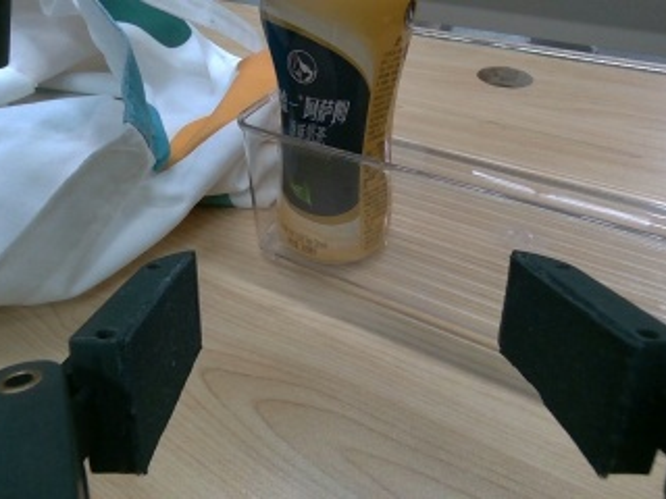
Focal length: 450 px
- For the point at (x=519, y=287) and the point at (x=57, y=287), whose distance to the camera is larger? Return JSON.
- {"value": "point at (x=57, y=287)"}
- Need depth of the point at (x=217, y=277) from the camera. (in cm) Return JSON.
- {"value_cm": 23.4}
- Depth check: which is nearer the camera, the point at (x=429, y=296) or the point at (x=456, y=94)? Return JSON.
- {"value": "point at (x=429, y=296)"}
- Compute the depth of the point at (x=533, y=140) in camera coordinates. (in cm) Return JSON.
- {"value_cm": 33.9}
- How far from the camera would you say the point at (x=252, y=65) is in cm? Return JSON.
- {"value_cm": 30.4}
